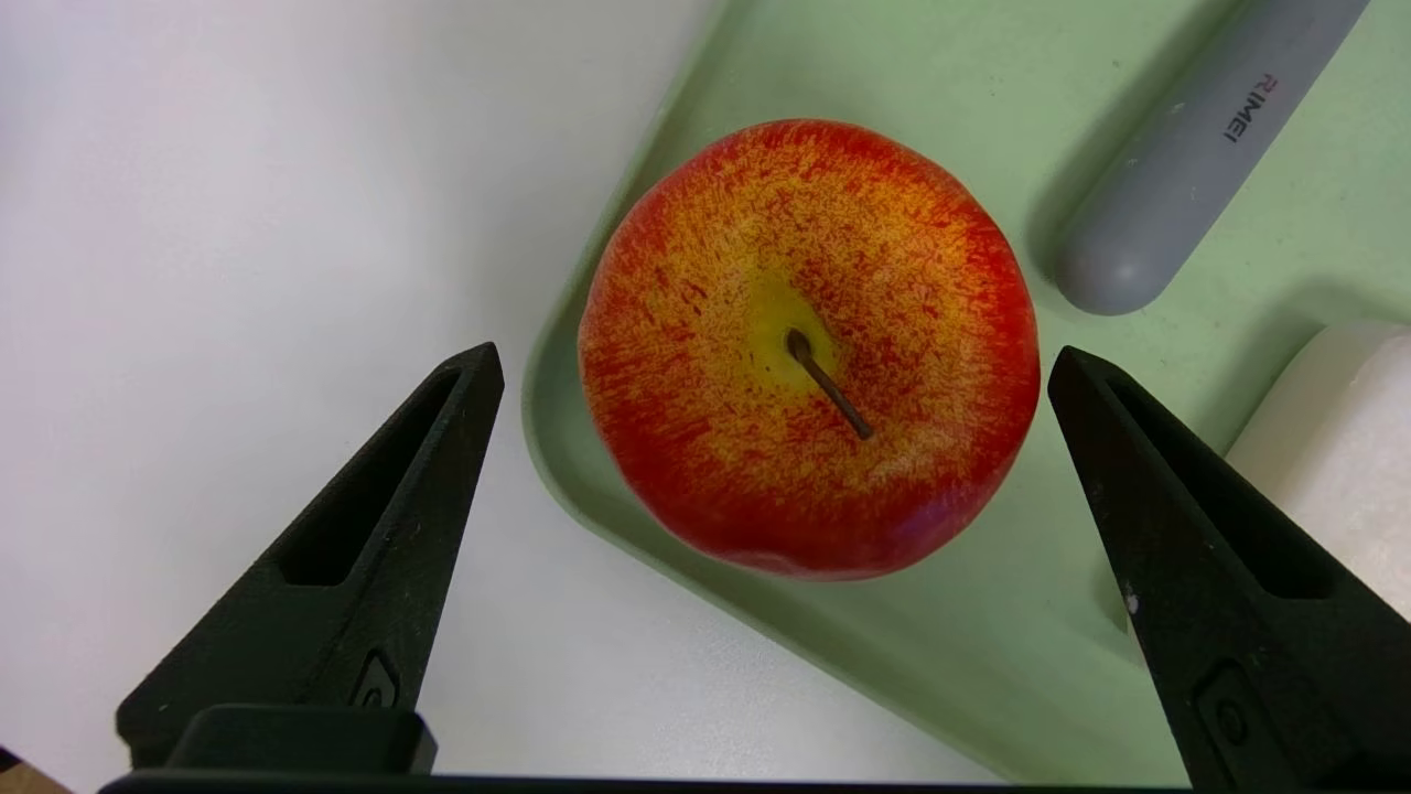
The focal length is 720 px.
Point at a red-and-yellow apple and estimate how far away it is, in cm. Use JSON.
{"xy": [810, 347], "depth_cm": 11.3}
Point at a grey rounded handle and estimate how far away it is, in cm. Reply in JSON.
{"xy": [1189, 165], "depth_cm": 13.9}
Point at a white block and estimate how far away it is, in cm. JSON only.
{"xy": [1339, 440], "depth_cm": 13.6}
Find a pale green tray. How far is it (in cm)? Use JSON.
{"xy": [992, 663], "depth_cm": 17.5}
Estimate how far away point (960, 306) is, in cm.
10.2
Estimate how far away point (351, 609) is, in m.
0.07
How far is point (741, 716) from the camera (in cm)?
18.7
